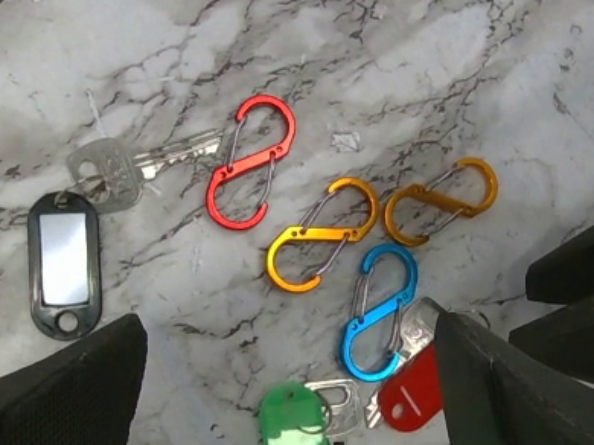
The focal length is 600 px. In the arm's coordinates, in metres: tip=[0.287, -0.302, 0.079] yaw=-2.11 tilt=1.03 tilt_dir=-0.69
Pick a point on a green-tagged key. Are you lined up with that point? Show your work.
Green-tagged key: at (291, 409)
Going straight down, the gripper lands at: (251, 329)
Offset right in the image ≈ 0.013 m
Offset up in the image ≈ -0.028 m
Image right, in the arm's axes = (cos(yaw), sin(yaw)) = (cos(-2.11), sin(-2.11)) = (-0.513, -0.858)
Image up, in the arm's axes = (-sin(yaw), cos(yaw)) = (0.858, -0.513)
Move = offset right × image right + offset up × image up = 0.013 × (-0.513, -0.858) + (-0.028) × (0.858, -0.513) = (-0.031, 0.003) m
New position = tip + move = (0.287, -0.302) + (-0.031, 0.003) = (0.256, -0.299) m
Length of the move = √((-0.031)² + 0.003²) = 0.031 m
Lined up (within 0.02 m)? 0.031 ≥ 0.02, so no
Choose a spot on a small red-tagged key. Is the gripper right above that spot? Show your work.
Small red-tagged key: at (410, 396)
Going straight down, the gripper lands at: (251, 329)
Offset right in the image ≈ 0.059 m
Offset up in the image ≈ -0.025 m
Image right, in the arm's axes = (cos(yaw), sin(yaw)) = (cos(-2.11), sin(-2.11)) = (-0.513, -0.858)
Image up, in the arm's axes = (-sin(yaw), cos(yaw)) = (0.858, -0.513)
Move = offset right × image right + offset up × image up = 0.059 × (-0.513, -0.858) + (-0.025) × (0.858, -0.513) = (-0.052, -0.038) m
New position = tip + move = (0.287, -0.302) + (-0.052, -0.038) = (0.235, -0.340) m
Length of the move = √((-0.052)² + (-0.038)²) = 0.064 m
Lined up (within 0.02 m)? 0.064 ≥ 0.02, so no
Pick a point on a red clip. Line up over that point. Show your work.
Red clip: at (230, 169)
Going straight down, the gripper lands at: (251, 329)
Offset right in the image ≈ -0.010 m
Offset up in the image ≈ 0.055 m
Image right, in the arm's axes = (cos(yaw), sin(yaw)) = (cos(-2.11), sin(-2.11)) = (-0.513, -0.858)
Image up, in the arm's axes = (-sin(yaw), cos(yaw)) = (0.858, -0.513)
Move = offset right × image right + offset up × image up = -0.010 × (-0.513, -0.858) + 0.055 × (0.858, -0.513) = (0.052, -0.020) m
New position = tip + move = (0.287, -0.302) + (0.052, -0.020) = (0.339, -0.322) m
Length of the move = √(0.052² + (-0.020)²) = 0.056 m
Already lined up (within 0.02 m)? 0.056 ≥ 0.02, so no
